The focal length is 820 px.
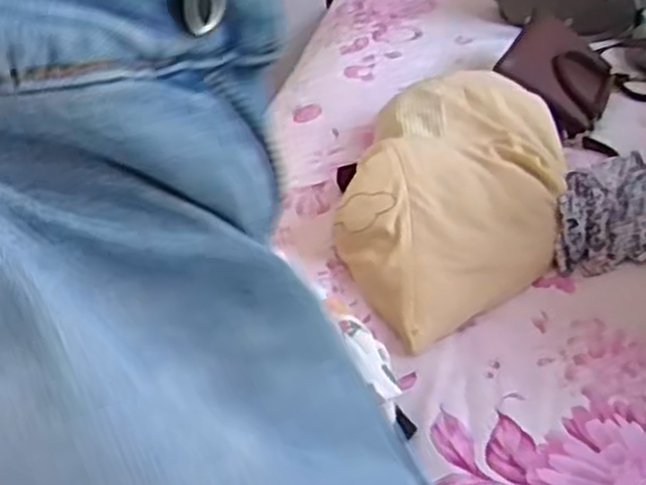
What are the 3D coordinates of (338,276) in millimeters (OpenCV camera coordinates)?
(20, 43, 1023)

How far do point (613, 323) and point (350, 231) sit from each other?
12.77 inches

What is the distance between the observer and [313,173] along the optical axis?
1.209 meters

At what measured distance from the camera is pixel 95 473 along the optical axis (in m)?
0.190

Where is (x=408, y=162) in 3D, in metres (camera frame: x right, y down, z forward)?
(0.105, -0.098, 1.001)

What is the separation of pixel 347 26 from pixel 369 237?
30.77 inches

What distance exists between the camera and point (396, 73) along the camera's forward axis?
1477mm

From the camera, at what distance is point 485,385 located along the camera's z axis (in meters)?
0.847

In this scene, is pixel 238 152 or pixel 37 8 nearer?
pixel 37 8

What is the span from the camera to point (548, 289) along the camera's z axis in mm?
942

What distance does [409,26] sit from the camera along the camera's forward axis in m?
1.622

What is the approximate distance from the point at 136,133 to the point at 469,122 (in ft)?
3.188

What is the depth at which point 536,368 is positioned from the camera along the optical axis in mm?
858

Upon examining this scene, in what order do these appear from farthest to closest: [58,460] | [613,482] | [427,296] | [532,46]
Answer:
[532,46] → [427,296] → [613,482] → [58,460]

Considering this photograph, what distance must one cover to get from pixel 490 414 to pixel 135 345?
66.1cm

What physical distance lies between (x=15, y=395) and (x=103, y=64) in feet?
0.260

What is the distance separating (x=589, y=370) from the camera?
2.782 feet

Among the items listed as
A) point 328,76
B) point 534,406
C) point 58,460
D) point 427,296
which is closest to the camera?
point 58,460

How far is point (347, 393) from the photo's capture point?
26.9 cm

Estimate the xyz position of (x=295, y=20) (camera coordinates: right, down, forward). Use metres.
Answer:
(-0.064, -0.526, 1.941)

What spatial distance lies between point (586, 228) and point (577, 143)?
277mm

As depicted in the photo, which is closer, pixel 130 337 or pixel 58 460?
pixel 58 460

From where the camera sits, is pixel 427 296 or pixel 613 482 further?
pixel 427 296
